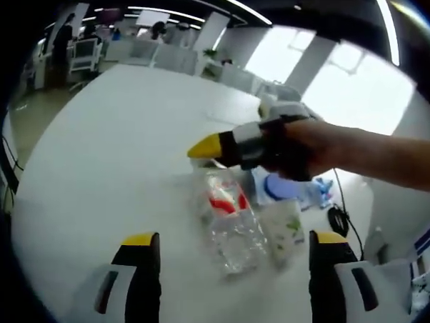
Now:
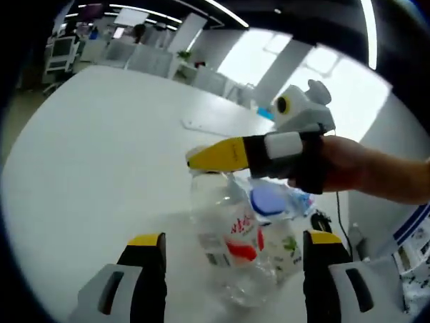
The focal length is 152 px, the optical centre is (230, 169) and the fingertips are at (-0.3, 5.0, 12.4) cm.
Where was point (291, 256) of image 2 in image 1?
[293, 236]
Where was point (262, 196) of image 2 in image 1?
[277, 183]
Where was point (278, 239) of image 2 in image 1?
[281, 217]
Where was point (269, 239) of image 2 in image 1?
[271, 216]
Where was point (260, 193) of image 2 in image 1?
[274, 180]
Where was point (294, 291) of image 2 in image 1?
[297, 278]
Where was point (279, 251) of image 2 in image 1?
[281, 228]
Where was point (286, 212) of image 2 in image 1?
[301, 200]
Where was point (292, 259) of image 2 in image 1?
[294, 239]
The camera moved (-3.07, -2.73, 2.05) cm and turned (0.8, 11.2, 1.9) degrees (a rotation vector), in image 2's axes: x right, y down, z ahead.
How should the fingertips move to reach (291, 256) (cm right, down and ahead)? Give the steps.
Same point in image 1: (293, 236)
Lens distortion: too large to triangulate
Depth ≈ 16.7 cm
Right of the camera ≈ 8.3 cm
Down from the camera ≈ 11.7 cm
From the fingertips = (right, down, depth) - fingertips = (8.3, 11.7, 16.7) - (-0.3, 5.0, 12.4) = (8.6, 6.7, 4.3) cm
Between the fingers? no
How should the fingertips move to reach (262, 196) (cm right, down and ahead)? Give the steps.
Same point in image 1: (277, 183)
Lens distortion: small
Corrected for the turn = (277, 183) rotated by (-0.8, -11.2, -1.9) degrees = (246, 184)
Parallax in x = 246 - 262 = -16 px
Pixels from centre = 246 - 230 = 16 px
Depth = (focal length × move right - pixels from centre × move ahead) / parallax = (152 × (-3.07) - 16 × 2.05) / (-16) = (-466.64 - 32.8) / (-16) = -499.44 / (-16) = 31.2 cm
Right of the camera ≈ 6.8 cm
Down from the camera ≈ 5.6 cm
From the fingertips = (right, down, depth) - fingertips = (6.8, 5.6, 31.2) - (-0.3, 5.0, 12.4) = (7.1, 0.6, 18.8) cm
Between the fingers? no
